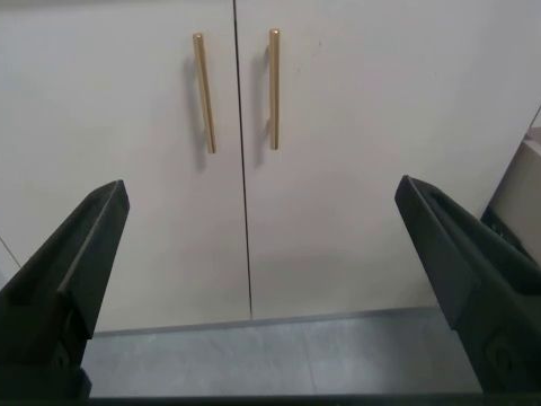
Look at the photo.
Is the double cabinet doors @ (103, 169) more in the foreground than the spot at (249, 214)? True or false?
true
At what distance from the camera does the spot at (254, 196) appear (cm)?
Looks like 54.6 cm.
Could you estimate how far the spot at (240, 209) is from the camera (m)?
0.558 m.
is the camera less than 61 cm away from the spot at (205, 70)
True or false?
true
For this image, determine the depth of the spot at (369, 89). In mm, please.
Its depth is about 459 mm.
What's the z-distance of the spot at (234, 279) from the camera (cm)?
The camera is 66.9 cm from the spot at (234, 279).
